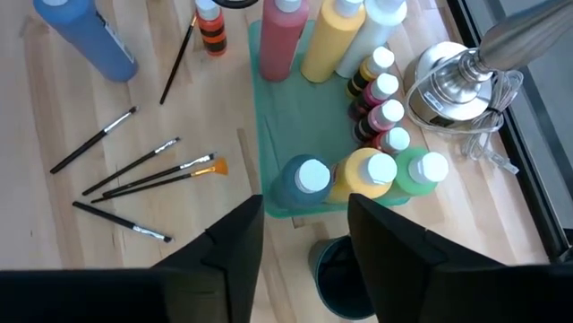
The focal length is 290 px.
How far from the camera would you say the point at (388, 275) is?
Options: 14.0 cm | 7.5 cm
7.5 cm
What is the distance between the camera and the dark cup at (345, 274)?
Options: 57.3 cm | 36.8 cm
36.8 cm
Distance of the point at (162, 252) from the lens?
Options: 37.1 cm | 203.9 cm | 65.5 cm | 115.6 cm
37.1 cm
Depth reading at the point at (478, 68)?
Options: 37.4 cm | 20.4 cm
37.4 cm
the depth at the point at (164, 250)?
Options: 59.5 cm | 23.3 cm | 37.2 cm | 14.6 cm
37.2 cm
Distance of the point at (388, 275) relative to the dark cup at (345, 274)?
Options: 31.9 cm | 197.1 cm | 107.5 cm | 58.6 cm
31.9 cm
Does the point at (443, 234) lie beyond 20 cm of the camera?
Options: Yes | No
Yes
